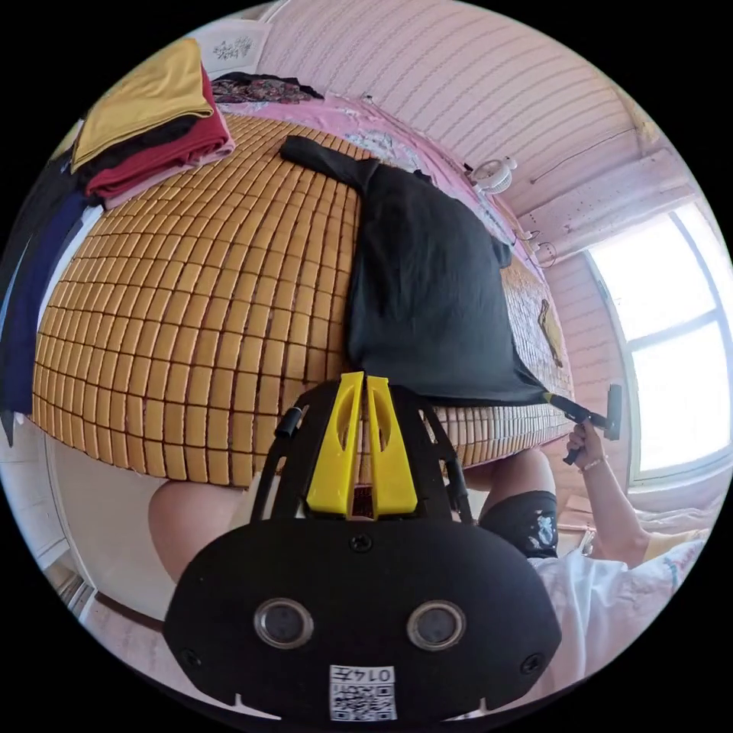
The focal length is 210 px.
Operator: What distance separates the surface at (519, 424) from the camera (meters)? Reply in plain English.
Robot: From where the picture was taken, the surface at (519, 424) is about 0.448 m away.
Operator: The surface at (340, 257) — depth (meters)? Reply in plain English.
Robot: The z-distance from the camera to the surface at (340, 257) is 0.294 m.
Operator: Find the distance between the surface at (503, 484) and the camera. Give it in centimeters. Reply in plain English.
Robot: The z-distance from the camera to the surface at (503, 484) is 42.1 cm.
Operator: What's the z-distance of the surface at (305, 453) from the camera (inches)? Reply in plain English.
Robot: The z-distance from the camera to the surface at (305, 453) is 2.9 in.
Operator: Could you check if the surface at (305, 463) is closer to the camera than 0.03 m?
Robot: nope
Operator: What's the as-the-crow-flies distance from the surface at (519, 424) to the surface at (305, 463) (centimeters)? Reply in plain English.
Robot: The distance of the surface at (519, 424) from the surface at (305, 463) is about 55.0 cm.
